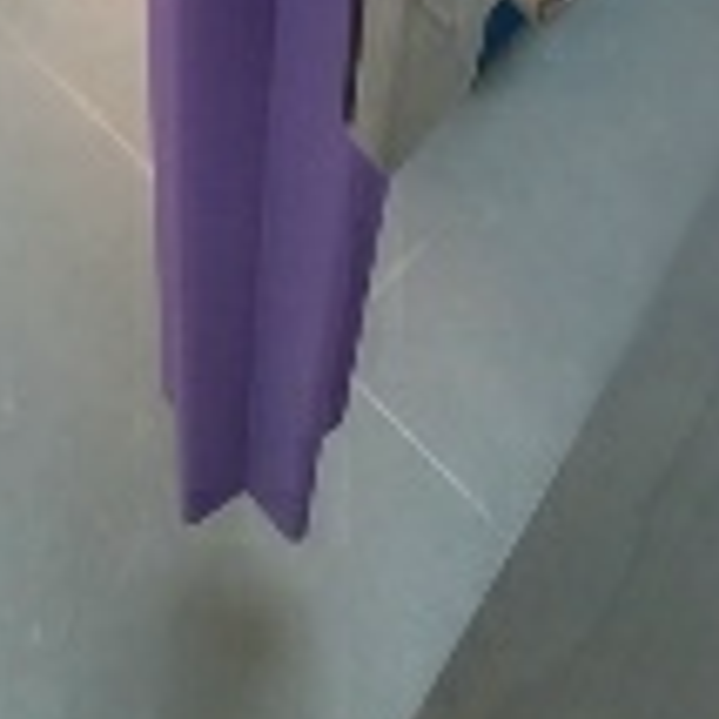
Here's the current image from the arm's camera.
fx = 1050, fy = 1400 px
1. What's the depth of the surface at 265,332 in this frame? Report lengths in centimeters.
18.6 cm.
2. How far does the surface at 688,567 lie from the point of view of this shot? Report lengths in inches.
10.6 in.
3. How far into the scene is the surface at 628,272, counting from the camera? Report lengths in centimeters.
35.7 cm.
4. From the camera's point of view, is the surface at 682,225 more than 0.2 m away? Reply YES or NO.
YES.
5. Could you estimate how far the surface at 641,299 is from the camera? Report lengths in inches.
13.9 in.
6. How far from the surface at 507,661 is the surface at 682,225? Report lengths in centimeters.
14.4 cm.
